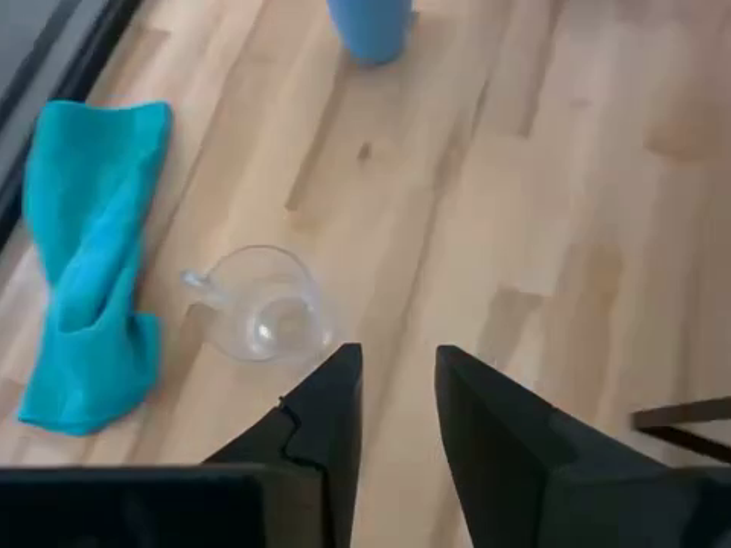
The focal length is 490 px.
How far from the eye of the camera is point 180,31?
0.482 meters

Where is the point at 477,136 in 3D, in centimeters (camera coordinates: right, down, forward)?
(9.3, -11.5, 41.4)

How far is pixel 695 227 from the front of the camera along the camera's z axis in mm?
372

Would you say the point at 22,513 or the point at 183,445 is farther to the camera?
the point at 183,445

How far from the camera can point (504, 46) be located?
1.450ft

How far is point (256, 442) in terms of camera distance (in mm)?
64

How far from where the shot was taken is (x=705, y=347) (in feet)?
1.129

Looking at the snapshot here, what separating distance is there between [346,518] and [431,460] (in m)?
0.274

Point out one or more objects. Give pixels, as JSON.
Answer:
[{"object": "tiny clear cup", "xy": [262, 306]}]

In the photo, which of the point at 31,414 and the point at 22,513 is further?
the point at 31,414

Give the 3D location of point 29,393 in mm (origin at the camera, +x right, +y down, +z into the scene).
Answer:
(-243, 87, 347)

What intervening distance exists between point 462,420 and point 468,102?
0.387 metres

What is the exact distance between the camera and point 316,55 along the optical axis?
458mm

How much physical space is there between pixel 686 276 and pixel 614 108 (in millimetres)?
150

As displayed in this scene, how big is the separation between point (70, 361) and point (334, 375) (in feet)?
1.076

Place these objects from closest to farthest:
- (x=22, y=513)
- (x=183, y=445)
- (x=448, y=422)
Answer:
(x=22, y=513), (x=448, y=422), (x=183, y=445)

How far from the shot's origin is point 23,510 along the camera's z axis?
0.115 feet

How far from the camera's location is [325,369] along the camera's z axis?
0.090m
